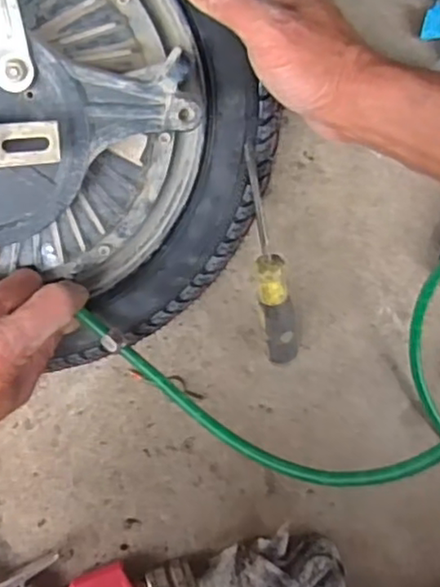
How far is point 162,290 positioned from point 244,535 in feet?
0.73

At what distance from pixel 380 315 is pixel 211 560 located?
0.788 feet

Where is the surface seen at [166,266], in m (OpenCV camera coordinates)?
(-0.036, -0.018, 0.435)

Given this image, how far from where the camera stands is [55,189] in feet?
1.18

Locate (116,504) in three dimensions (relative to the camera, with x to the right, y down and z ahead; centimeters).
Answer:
(-8.3, 16.7, 51.4)

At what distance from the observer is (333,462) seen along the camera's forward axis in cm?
54.8

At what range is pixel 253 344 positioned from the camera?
1.758 ft

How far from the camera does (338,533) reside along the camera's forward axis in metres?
0.55

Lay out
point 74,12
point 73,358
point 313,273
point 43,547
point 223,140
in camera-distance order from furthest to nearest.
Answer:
point 313,273 > point 43,547 > point 73,358 > point 223,140 > point 74,12

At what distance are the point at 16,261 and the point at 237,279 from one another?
194 millimetres

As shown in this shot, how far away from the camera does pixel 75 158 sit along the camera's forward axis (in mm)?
354

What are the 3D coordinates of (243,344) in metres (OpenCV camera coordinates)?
(0.018, 0.041, 0.534)

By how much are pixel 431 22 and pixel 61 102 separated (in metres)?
0.39

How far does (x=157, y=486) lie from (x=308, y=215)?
0.25 m

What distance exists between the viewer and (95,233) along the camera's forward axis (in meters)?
0.41

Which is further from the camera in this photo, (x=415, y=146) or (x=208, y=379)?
(x=208, y=379)

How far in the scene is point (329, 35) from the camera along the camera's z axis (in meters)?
0.37

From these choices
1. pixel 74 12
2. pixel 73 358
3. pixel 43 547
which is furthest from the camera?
pixel 43 547

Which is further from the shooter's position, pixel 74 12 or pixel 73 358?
pixel 73 358

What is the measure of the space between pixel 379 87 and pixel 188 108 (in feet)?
0.34

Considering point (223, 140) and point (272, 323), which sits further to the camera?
point (272, 323)

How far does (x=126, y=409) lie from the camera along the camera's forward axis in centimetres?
51.3

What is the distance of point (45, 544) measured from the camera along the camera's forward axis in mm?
501
